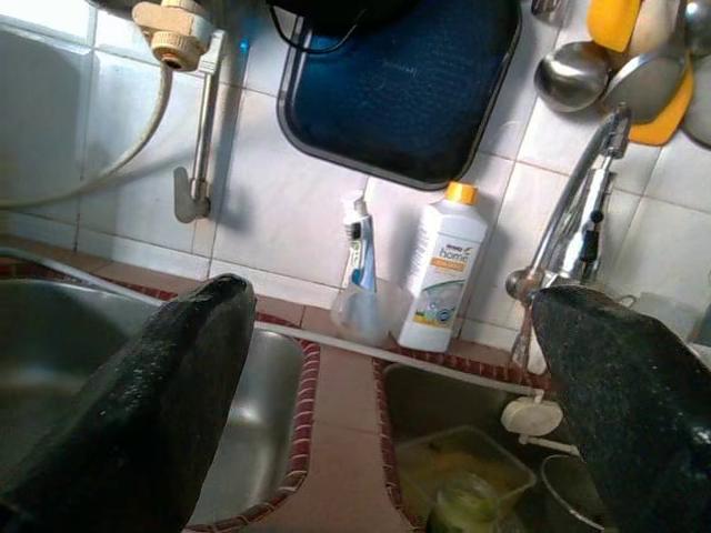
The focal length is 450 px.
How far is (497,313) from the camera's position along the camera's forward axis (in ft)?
2.226

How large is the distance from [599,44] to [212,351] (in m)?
0.620

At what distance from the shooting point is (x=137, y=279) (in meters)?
0.606

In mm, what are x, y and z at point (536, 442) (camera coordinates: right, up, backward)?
(252, -251, -612)

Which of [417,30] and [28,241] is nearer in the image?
[417,30]

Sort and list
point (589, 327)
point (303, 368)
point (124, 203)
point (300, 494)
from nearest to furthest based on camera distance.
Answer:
point (589, 327) → point (300, 494) → point (303, 368) → point (124, 203)

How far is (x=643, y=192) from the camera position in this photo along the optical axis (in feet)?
2.102

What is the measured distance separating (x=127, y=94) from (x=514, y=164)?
21.12 inches

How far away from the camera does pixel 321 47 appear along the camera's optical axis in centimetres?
53.0

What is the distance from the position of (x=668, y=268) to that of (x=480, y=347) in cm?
30.9

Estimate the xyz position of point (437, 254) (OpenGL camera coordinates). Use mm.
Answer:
(106, 8, -571)

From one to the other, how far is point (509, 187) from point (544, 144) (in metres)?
0.074

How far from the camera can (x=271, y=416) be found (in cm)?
56.4

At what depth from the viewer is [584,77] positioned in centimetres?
53.8

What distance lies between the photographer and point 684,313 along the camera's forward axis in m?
0.612

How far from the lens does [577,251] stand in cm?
45.9

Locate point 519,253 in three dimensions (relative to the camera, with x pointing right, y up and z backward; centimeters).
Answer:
(24.4, 1.1, -65.5)

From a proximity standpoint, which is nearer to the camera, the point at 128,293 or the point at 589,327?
the point at 589,327

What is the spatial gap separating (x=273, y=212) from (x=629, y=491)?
0.597m

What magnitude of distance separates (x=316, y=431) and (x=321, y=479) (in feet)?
0.187

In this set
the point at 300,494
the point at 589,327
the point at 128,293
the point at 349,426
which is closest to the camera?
the point at 589,327

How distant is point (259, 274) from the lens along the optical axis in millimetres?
657
